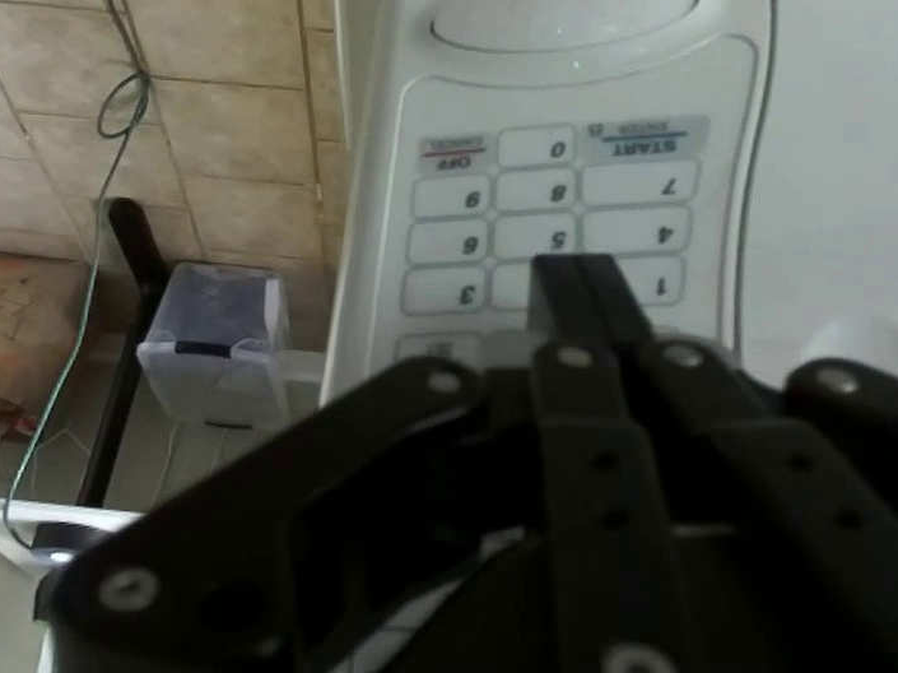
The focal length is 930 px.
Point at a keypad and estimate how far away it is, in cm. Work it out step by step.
Pixel: (554, 191)
Edges: (411, 223), (689, 210)
Span in pixels = sqrt((689 - 411)**2 + (223 - 210)**2) = 278 px
Actual span ~ 5.9 cm
Depth = focal length * actual span / span in pixels = 930 * 5.9 / 278 = 19.7 cm
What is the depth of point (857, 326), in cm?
17.1
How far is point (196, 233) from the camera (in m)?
2.267
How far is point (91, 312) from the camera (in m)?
2.520
